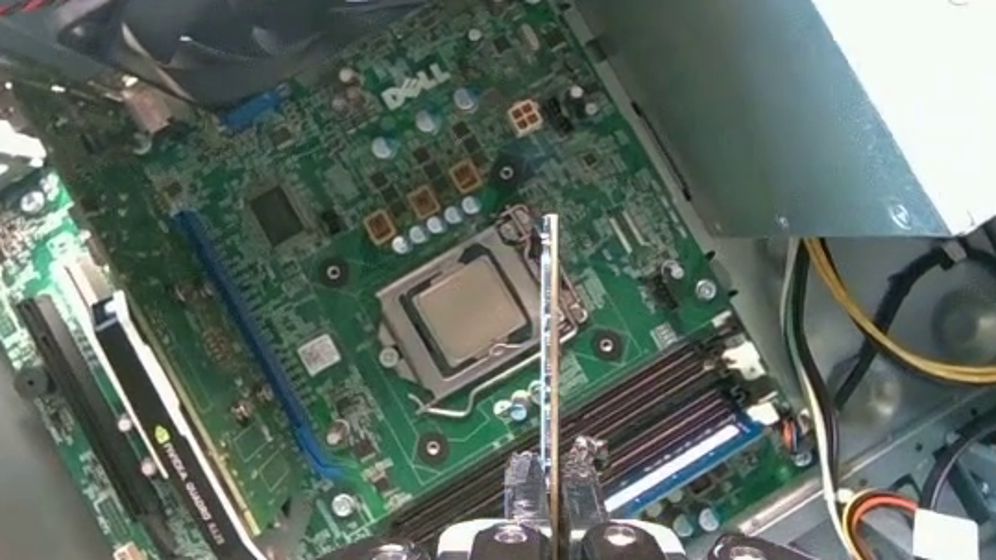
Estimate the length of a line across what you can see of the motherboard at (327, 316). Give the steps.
Physical span ≈ 24.9 cm
Endpoints: (30, 397), (685, 219)
Apparent span = sqrt((685 - 30)^2 + (397 - 219)^2) = 679 px
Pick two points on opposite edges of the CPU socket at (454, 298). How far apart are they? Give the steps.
Physical span ≈ 4.7 cm
Endpoints: (432, 259), (495, 368)
Apparent span = sqrt((495 - 432)^2 + (368 - 259)^2) = 126 px
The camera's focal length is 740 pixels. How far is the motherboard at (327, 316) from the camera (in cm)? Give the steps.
Distance from the camera = focal length * physical span / apparent span = 740 * 24.9 / 679 = 27.1 cm
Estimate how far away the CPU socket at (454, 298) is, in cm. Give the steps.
Distance from the camera = focal length * physical span / apparent span = 740 * 4.7 / 126 = 27.6 cm
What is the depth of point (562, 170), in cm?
28.2
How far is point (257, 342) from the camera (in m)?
0.27
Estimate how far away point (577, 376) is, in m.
0.28
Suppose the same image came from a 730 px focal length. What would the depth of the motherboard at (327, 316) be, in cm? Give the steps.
Distance from the camera = focal length * physical span / apparent span = 730 * 24.9 / 679 = 26.8 cm
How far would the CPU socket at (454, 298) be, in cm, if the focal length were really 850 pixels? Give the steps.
Distance from the camera = focal length * physical span / apparent span = 850 * 4.7 / 126 = 31.7 cm
